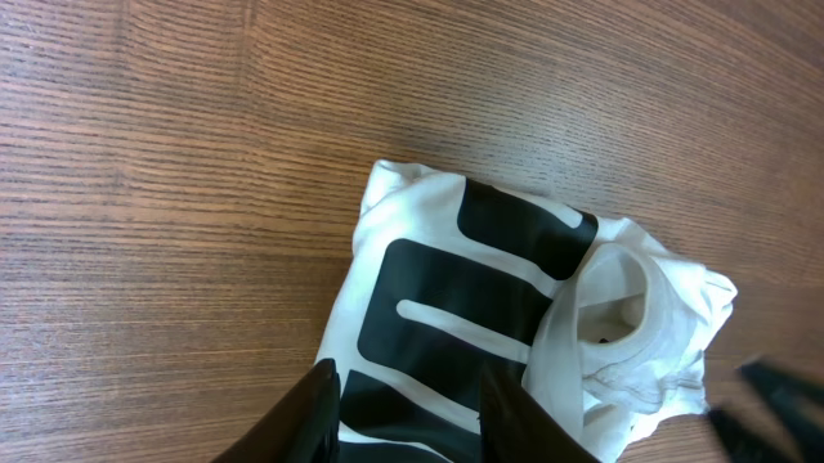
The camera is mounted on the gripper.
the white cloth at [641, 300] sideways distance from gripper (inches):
3.7 right
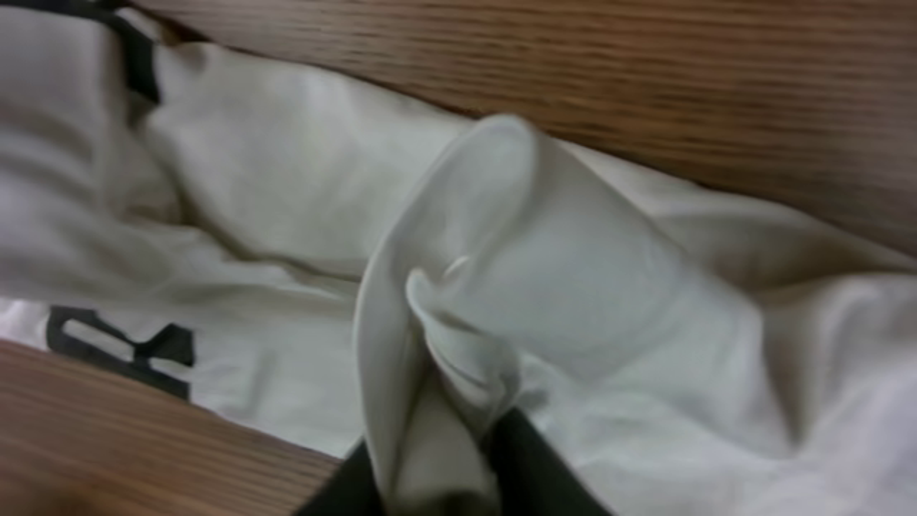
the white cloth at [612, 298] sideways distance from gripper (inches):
1.5 right
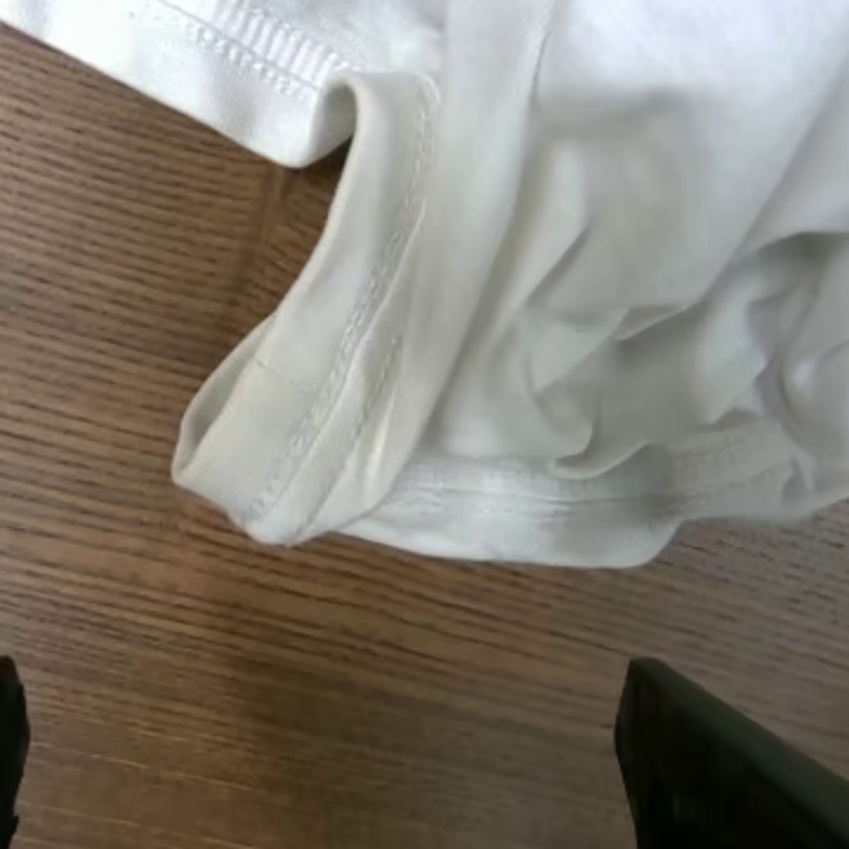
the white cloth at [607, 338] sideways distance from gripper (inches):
1.9 right
